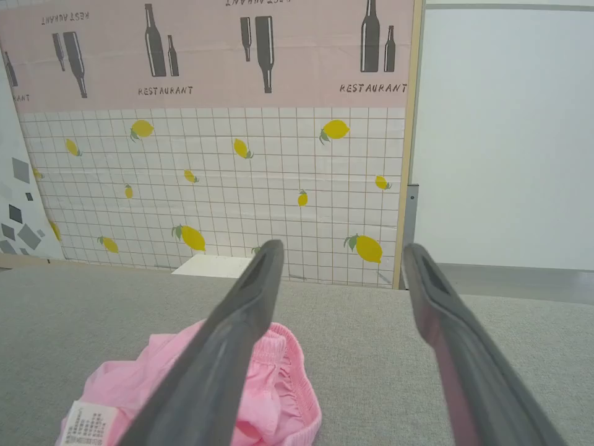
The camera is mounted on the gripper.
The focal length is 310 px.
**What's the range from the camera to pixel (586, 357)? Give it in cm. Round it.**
27 cm

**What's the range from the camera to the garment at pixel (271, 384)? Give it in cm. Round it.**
25 cm

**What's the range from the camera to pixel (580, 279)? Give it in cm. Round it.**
93 cm

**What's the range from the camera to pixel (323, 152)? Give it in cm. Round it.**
85 cm

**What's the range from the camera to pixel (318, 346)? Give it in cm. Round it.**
32 cm

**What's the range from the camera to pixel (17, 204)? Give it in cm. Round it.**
121 cm

